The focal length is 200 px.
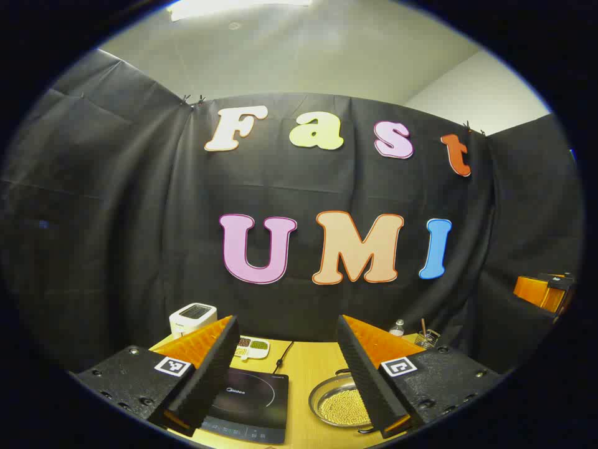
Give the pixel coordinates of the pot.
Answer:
(339, 405)

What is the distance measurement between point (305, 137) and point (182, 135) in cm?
57.7

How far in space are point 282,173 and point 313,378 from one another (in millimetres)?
812

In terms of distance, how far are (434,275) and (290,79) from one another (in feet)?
4.61

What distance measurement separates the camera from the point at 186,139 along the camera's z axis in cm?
72.4

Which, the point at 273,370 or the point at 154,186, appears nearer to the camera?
the point at 273,370

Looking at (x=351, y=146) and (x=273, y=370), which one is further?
(x=351, y=146)

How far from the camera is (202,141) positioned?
72.3cm

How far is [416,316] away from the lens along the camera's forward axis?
68.3cm

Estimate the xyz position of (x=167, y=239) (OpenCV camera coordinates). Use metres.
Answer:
(-0.535, 0.065, 0.686)

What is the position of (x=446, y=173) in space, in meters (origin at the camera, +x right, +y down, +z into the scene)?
(0.690, -0.272, 0.713)

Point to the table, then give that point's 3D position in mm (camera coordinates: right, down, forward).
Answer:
(313, 375), at (56, 548, 465)

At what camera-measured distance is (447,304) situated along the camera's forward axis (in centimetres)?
62.3

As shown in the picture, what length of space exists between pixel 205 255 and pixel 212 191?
284 millimetres

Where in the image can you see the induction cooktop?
(251, 405)

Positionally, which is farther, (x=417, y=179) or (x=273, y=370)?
(x=417, y=179)

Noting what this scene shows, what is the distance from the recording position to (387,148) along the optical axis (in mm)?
714

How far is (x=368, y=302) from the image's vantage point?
690 millimetres

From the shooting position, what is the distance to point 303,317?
68.4cm

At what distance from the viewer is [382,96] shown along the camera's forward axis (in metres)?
0.85
